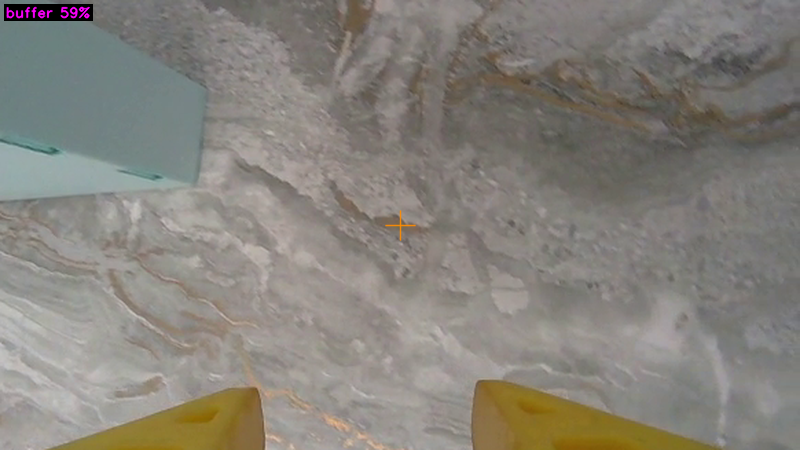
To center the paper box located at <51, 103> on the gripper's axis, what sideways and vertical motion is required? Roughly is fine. Left by 3 in, up by 1 in.
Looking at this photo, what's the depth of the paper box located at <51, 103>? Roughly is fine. 6 in.
